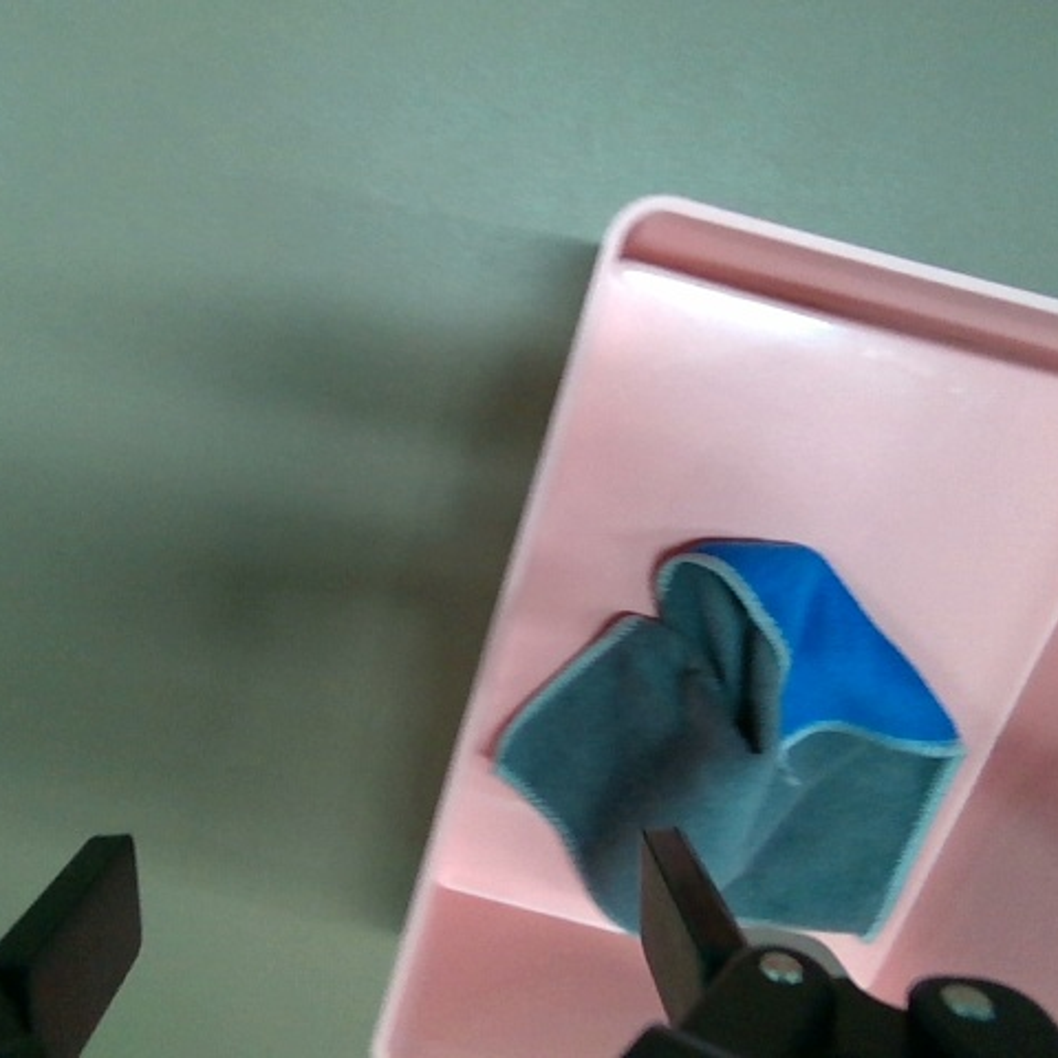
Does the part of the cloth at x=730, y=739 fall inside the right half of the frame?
yes
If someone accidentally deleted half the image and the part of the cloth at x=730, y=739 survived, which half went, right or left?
left
